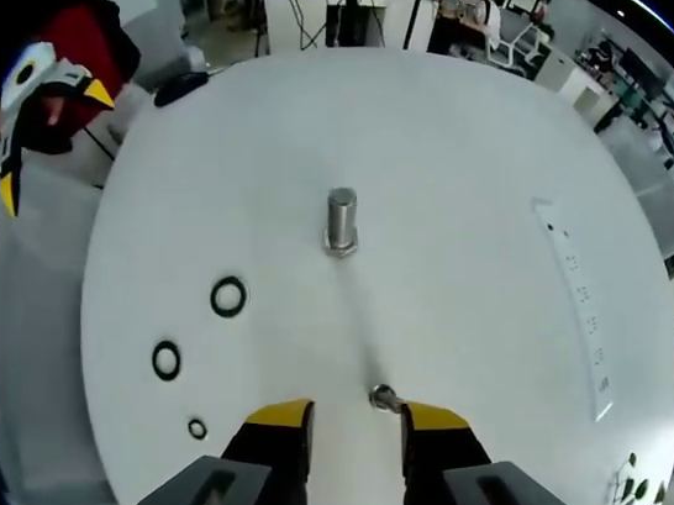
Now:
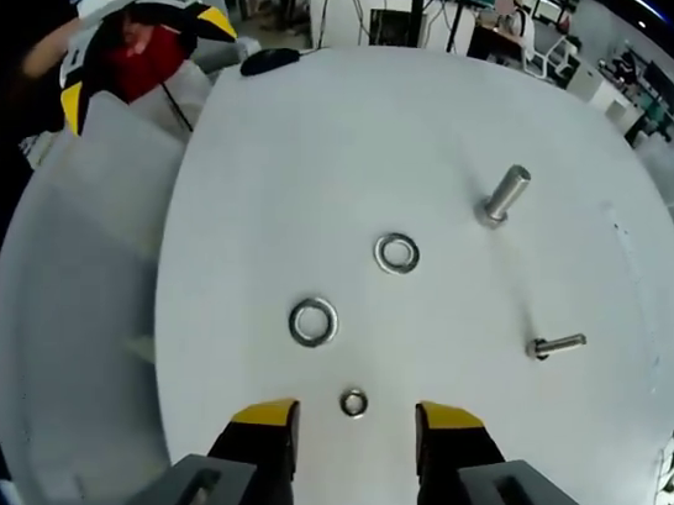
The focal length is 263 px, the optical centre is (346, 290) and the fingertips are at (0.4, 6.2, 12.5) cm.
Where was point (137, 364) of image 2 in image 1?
[76, 379]
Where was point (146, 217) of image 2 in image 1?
[79, 252]
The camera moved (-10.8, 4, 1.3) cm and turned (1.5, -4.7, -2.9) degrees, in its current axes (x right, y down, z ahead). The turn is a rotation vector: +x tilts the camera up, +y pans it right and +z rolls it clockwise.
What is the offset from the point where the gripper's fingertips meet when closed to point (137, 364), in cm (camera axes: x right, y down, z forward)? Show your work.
Match in image 1: (76, 379)
Lens distortion: too large to triangulate
Depth ≈ 16.9 cm
Right of the camera ≈ -18.2 cm
Down from the camera ≈ 6.5 cm
From the fingertips = (right, down, depth) - fingertips = (-18.2, 6.5, 16.9) - (0.4, 6.2, 12.5) = (-18.6, 0.3, 4.4) cm
Between the fingers? no
